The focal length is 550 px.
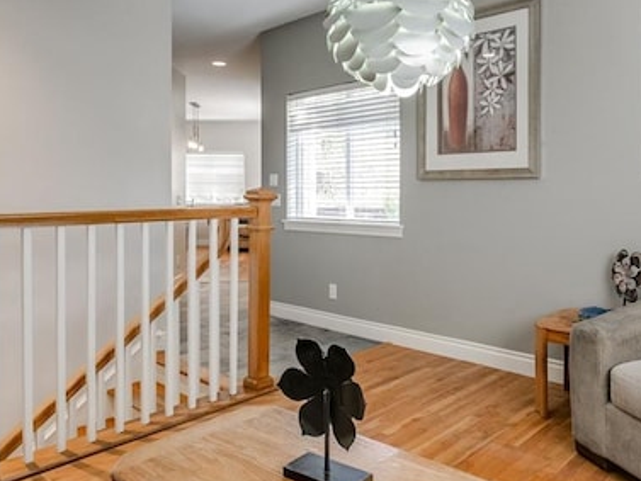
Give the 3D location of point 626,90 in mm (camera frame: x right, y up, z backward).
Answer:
(1571, 767, -2659)

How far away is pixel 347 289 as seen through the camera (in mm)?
4340

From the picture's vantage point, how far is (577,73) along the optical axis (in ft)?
9.36

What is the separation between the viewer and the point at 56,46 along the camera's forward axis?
3.46 metres

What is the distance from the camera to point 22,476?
7.48 ft

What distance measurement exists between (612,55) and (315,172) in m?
2.48

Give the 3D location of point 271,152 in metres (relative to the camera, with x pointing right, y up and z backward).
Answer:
(-0.42, 0.79, -4.95)

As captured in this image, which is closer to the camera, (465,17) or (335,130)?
(465,17)

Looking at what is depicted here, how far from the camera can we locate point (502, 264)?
130 inches

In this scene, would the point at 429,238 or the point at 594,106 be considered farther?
the point at 429,238

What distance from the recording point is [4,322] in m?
3.31

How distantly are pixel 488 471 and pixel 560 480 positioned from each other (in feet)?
0.88

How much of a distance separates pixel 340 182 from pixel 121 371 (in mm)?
2331

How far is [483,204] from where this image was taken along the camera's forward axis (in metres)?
3.38

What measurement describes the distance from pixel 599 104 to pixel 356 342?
233 cm

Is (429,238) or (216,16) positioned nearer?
(429,238)

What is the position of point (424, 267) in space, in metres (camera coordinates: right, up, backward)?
(0.72, -0.18, -3.77)

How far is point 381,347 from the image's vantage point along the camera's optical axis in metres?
3.93

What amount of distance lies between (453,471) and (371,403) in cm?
164

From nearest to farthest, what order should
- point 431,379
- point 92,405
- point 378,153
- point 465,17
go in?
point 465,17 → point 92,405 → point 431,379 → point 378,153

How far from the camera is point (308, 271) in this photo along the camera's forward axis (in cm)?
466

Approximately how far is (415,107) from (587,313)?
179 cm

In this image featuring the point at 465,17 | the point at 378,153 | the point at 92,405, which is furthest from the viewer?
the point at 378,153
